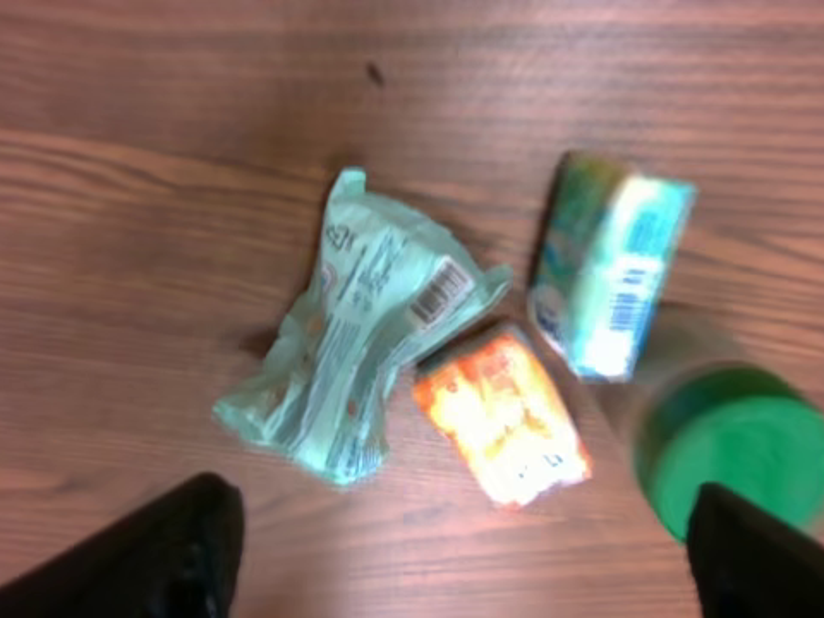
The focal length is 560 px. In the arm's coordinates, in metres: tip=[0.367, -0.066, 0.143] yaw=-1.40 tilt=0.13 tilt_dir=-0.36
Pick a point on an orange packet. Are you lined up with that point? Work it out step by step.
Orange packet: at (486, 395)
Going straight down, the gripper lands at: (437, 285)
Gap right in the image: about 0.021 m
Gap up in the image: about -0.049 m
Image right, in the arm's axes = (cos(yaw), sin(yaw)) = (cos(-1.40), sin(-1.40)) = (0.170, -0.985)
Image up, in the arm's axes = (-sin(yaw), cos(yaw)) = (0.985, 0.170)
Move = gap right * image right + gap up * image up = 0.021 * (0.170, -0.985) + (-0.049) * (0.985, 0.170) = (-0.045, -0.029) m
Goal = tip + move = (0.367, -0.066) + (-0.045, -0.029) = (0.322, -0.095) m
Distance to move = sqrt((-0.045)^2 + (-0.029)^2) = 0.054 m
Lined up (within 0.02 m)? 0.054 >= 0.02, so no
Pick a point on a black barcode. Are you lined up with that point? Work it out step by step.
Black barcode: at (448, 289)
Going straight down, the gripper lands at: (437, 285)
Gap right in the image: about 0.005 m
Gap up in the image: about -0.002 m
Image right, in the arm's axes = (cos(yaw), sin(yaw)) = (cos(-1.40), sin(-1.40)) = (0.170, -0.985)
Image up, in the arm's axes = (-sin(yaw), cos(yaw)) = (0.985, 0.170)
Move = gap right * image right + gap up * image up = 0.005 * (0.170, -0.985) + (-0.002) * (0.985, 0.170) = (-0.001, -0.005) m
Goal = tip + move = (0.367, -0.066) + (-0.001, -0.005) = (0.366, -0.071) m
Distance to move = sqrt((-0.001)^2 + (-0.005)^2) = 0.005 m
Lined up (within 0.02 m)? 0.005 < 0.02, so yes
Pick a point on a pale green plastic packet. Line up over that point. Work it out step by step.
Pale green plastic packet: at (399, 290)
Going straight down, the gripper lands at: (437, 285)
Gap right in the image: about -0.014 m
Gap up in the image: about -0.002 m
Image right, in the arm's axes = (cos(yaw), sin(yaw)) = (cos(-1.40), sin(-1.40)) = (0.170, -0.985)
Image up, in the arm's axes = (-sin(yaw), cos(yaw)) = (0.985, 0.170)
Move = gap right * image right + gap up * image up = -0.014 * (0.170, -0.985) + (-0.002) * (0.985, 0.170) = (-0.004, 0.013) m
Goal = tip + move = (0.367, -0.066) + (-0.004, 0.013) = (0.363, -0.053) m
Distance to move = sqrt((-0.004)^2 + 0.013^2) = 0.014 m
Lined up to begin with (within 0.02 m)? 0.014 < 0.02, so yes
